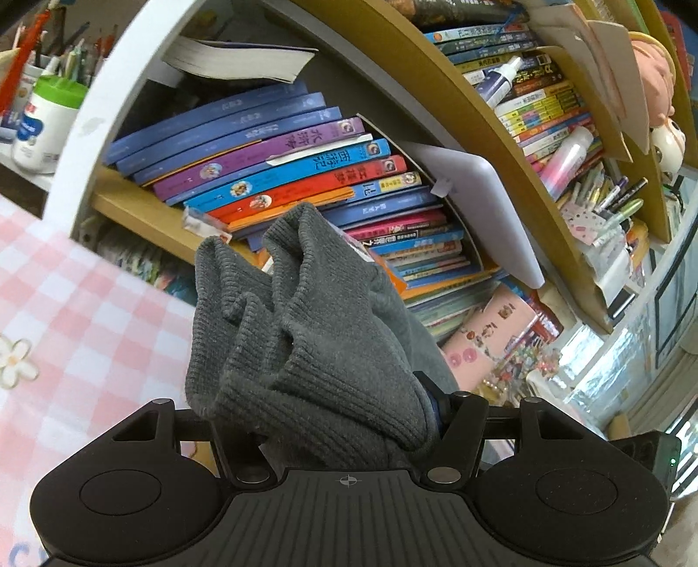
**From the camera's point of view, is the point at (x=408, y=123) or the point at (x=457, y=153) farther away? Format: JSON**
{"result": "point at (x=408, y=123)"}

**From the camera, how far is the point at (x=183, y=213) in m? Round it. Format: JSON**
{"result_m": 0.29}

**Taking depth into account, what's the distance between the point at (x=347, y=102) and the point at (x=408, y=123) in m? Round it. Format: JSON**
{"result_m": 0.09}

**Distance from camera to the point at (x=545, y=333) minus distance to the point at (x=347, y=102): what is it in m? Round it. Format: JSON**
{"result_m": 0.24}

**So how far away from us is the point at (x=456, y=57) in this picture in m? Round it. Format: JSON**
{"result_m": 0.29}

